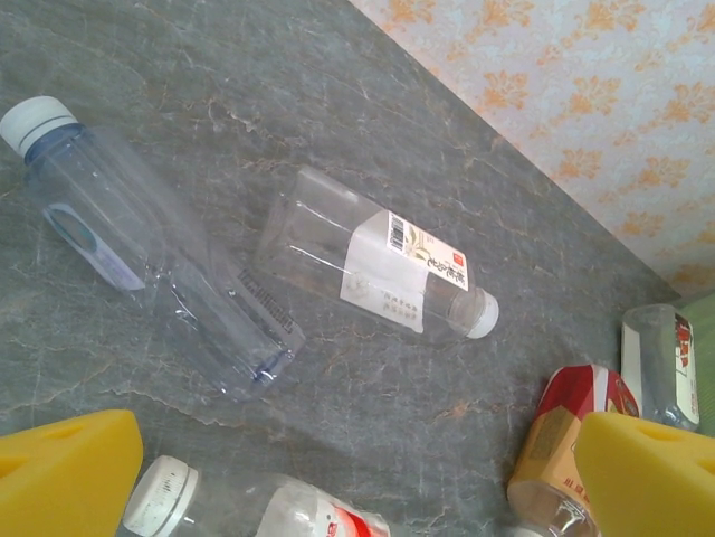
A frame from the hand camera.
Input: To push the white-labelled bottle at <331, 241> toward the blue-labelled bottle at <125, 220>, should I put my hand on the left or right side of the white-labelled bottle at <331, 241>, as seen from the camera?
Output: right
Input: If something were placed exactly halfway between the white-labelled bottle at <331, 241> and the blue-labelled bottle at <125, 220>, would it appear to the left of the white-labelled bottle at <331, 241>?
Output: yes
